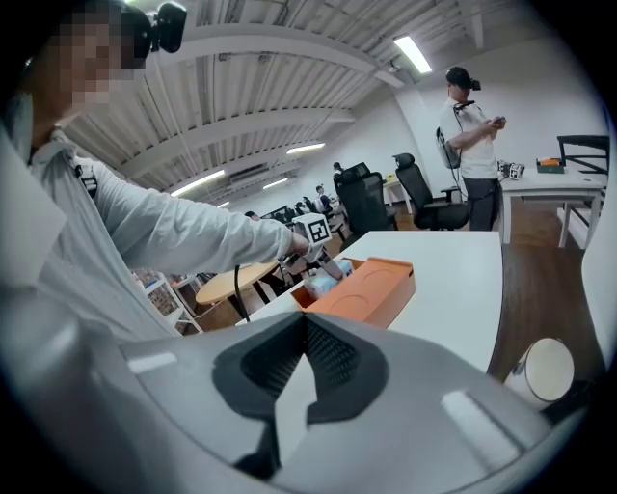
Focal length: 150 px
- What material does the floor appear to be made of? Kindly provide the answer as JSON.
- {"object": "floor", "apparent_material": "wood or a wood-look covering"}
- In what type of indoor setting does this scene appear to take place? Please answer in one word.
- Office
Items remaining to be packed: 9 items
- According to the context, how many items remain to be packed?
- 9 items remain.
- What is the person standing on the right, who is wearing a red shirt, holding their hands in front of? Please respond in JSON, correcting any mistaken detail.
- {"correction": "The shirt of the person standing on the right is white, not red.", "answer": "The hands are held in front of the person's chest."}
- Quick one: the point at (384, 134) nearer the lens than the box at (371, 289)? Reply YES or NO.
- NO.
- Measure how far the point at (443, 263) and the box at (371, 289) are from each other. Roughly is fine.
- 27 cm.
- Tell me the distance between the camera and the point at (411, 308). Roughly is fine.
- 28 cm.
